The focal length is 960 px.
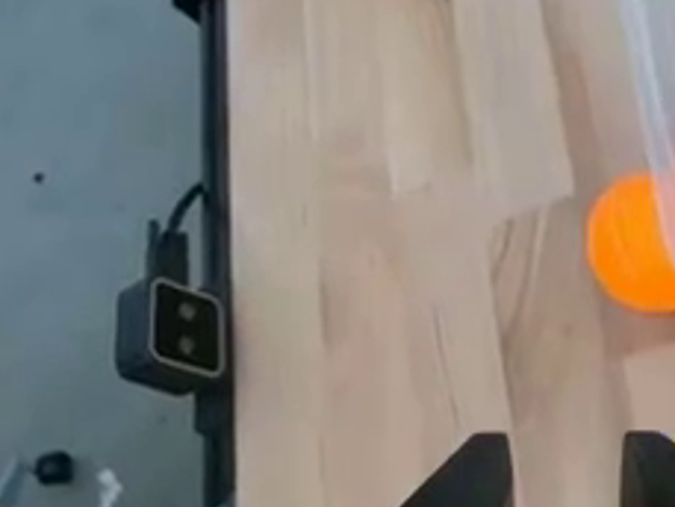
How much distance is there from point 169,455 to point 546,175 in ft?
3.740

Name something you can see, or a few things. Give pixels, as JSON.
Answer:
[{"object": "orange", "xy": [641, 249]}]

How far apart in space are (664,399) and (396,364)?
129mm

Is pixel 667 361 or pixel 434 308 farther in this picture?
pixel 434 308

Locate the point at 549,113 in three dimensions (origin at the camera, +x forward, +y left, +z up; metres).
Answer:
(0.429, -0.098, 0.064)

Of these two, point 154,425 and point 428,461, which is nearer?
point 428,461

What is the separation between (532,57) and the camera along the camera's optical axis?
0.447 m

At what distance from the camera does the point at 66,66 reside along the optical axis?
2444 millimetres

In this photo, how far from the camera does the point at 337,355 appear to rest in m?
0.454

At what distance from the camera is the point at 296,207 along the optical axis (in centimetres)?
50.9

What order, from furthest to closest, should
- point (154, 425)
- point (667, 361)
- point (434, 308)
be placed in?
point (154, 425) > point (434, 308) > point (667, 361)

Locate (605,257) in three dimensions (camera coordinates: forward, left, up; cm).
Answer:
(33.9, -9.9, -0.1)

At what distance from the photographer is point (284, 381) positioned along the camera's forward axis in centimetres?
46.9

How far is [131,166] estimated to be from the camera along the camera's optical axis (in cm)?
213.8

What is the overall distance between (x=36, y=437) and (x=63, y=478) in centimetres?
11.7

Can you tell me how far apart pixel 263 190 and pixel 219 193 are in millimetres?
33

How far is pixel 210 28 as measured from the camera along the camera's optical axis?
61.3 cm

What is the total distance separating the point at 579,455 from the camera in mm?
359
